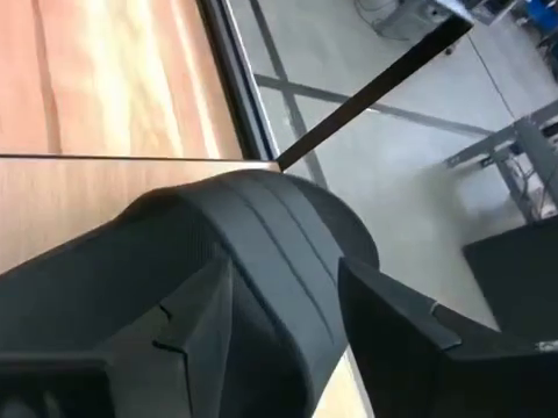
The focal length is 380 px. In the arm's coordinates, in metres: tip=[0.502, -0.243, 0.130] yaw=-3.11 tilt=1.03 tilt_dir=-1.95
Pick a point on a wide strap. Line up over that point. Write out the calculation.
Wide strap: pixel (288, 289)
Going straight down, the gripper lands at: (142, 346)
Offset right in the picture ≈ 0.020 m
Offset up in the picture ≈ 0.006 m
Picture right, in the arm's axes = (cos(yaw), sin(yaw)) = (cos(-3.11), sin(-3.11)) = (-1.000, -0.032)
Picture up, in the arm's axes = (-sin(yaw), cos(yaw)) = (0.032, -1.000)
Move = offset right × picture right + offset up × picture up = 0.020 × (-1.000, -0.032) + 0.006 × (0.032, -1.000) = (-0.020, -0.007) m
New position = tip + move = (0.502, -0.243) + (-0.020, -0.007) = (0.482, -0.250) m
Length of the move = √((-0.020)² + (-0.007)²) = 0.021 m
Lined up before moving (within 0.02 m)? 0.021 ≥ 0.02, so no
